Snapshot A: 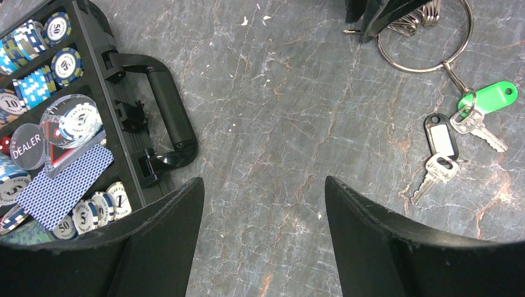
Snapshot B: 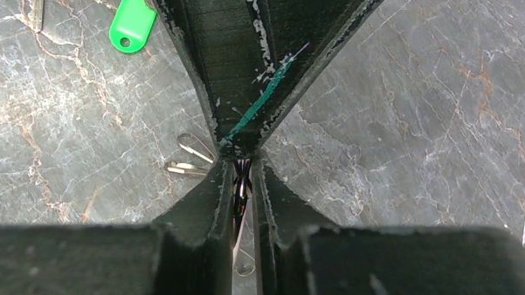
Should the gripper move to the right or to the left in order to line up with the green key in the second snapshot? Left
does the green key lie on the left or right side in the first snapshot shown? Right
